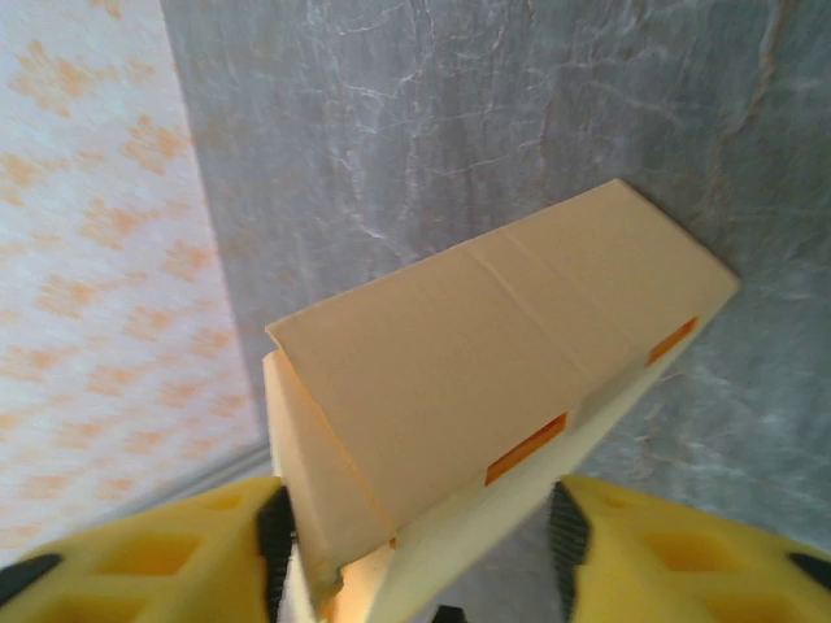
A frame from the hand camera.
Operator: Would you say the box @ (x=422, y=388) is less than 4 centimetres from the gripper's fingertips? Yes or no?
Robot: Yes
